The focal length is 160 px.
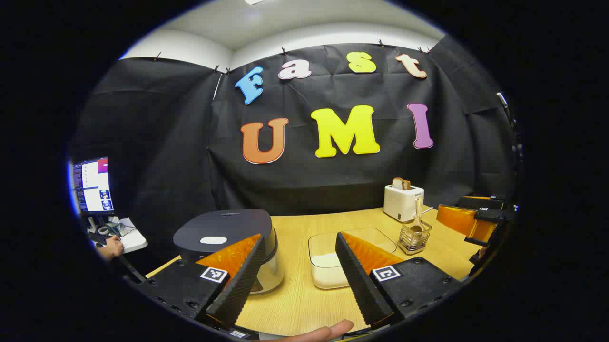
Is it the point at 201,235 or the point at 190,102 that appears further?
the point at 190,102

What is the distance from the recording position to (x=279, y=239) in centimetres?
51.1

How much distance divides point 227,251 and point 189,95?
116.2 cm

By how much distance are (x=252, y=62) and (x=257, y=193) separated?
1.13 meters

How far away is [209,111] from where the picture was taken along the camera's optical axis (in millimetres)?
865

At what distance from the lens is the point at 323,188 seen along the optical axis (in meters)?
0.76

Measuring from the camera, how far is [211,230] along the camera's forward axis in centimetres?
22.5

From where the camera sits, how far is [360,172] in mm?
711

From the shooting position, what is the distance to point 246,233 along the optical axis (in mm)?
226

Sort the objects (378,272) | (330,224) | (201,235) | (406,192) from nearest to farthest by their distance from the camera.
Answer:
(378,272) → (201,235) → (406,192) → (330,224)

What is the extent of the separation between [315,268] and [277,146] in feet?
2.28

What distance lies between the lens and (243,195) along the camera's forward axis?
84.9 cm

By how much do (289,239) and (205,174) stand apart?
0.75 m

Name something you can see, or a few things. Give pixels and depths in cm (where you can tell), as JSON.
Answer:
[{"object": "white toaster", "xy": [402, 201], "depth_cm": 49.2}, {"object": "wire chopstick holder", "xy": [414, 237]}, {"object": "rice cooker", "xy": [228, 237], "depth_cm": 20.5}, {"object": "wooden table", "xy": [295, 303]}, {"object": "monitor", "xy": [93, 185]}]

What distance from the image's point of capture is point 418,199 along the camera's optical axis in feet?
1.14

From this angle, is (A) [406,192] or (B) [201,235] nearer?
(B) [201,235]

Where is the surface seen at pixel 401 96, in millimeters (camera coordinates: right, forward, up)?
(526, 585, 465)

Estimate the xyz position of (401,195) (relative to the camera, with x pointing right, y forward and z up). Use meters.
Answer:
(0.387, 0.502, -0.104)
